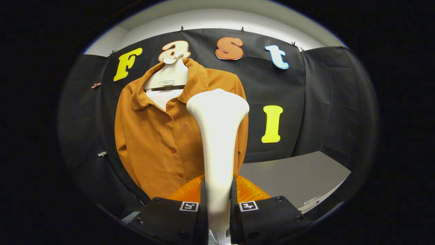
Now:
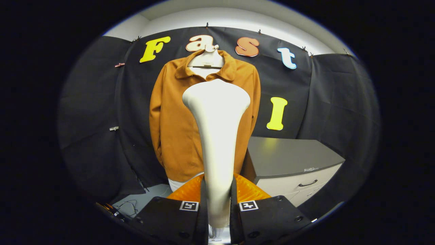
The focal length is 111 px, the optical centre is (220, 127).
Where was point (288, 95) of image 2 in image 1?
[282, 101]
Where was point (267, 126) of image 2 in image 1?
[262, 140]
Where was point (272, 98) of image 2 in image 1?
[264, 108]
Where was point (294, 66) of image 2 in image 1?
[286, 65]
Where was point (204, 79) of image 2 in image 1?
[163, 108]
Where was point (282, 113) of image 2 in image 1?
[278, 123]
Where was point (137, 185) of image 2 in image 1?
[138, 203]
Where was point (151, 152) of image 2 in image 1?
hidden
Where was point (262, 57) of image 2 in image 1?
[248, 59]
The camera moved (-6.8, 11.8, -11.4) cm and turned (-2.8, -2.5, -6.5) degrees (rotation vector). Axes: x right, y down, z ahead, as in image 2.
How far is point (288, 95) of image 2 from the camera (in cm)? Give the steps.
Match in image 1: (282, 101)
Lens distortion: too large to triangulate
Depth ~ 82.6 cm
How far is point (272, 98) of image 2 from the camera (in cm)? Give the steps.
Match in image 1: (264, 108)
Lens distortion: too large to triangulate
Depth ~ 83.5 cm
